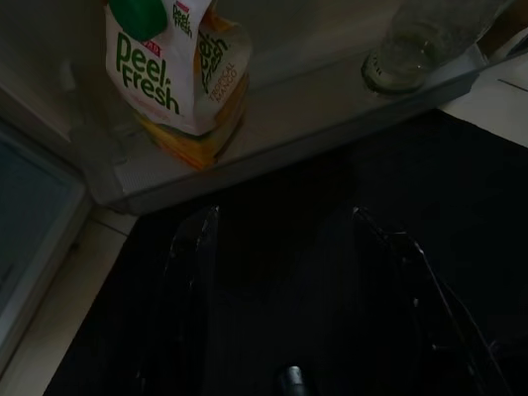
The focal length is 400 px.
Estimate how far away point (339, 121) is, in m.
0.37
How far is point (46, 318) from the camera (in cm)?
62.5
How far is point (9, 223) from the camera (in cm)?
49.0
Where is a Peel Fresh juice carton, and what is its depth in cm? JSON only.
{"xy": [171, 64], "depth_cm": 20.7}
